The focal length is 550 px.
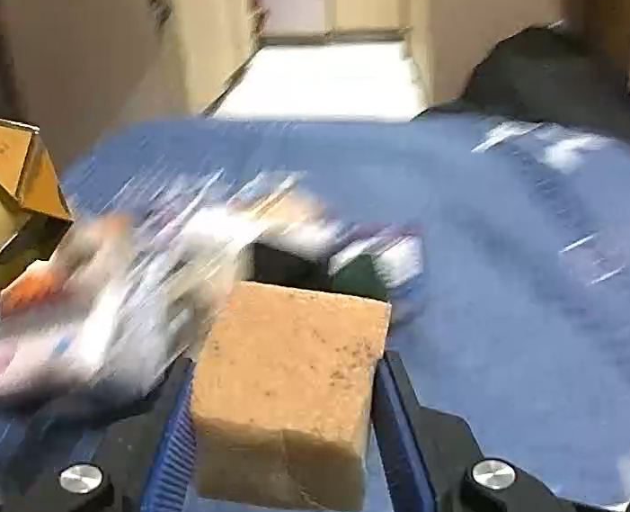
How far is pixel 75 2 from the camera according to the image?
0.910 meters

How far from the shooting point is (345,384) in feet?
0.296

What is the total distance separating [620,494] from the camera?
204 millimetres

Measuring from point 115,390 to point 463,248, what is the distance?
23.8 centimetres

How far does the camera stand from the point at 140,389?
242 millimetres

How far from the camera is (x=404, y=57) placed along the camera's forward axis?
2.651 m

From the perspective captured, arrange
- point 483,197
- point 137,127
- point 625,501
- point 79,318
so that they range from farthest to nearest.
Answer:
1. point 137,127
2. point 483,197
3. point 79,318
4. point 625,501

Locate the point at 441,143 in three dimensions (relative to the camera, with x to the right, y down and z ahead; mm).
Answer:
(118, -103, 494)

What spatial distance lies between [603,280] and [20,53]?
891 millimetres

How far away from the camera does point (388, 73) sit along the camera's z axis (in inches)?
96.24

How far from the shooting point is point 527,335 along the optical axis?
11.48 inches

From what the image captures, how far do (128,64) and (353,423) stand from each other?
1.246 metres

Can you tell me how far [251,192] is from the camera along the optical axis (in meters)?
0.444

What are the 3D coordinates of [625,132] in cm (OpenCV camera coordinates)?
(70.1, -27.0, 107.3)

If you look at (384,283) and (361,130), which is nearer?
(384,283)

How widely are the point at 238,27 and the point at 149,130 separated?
206.9 centimetres

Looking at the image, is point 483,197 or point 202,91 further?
point 202,91

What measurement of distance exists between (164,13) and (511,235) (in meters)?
1.490

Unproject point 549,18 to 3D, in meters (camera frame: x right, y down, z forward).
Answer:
(0.721, -0.713, 1.456)

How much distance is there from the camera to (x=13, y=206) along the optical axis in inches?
5.81

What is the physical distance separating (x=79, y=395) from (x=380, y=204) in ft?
0.857

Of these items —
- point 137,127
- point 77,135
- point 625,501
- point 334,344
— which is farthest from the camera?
point 77,135

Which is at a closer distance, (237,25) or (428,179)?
(428,179)
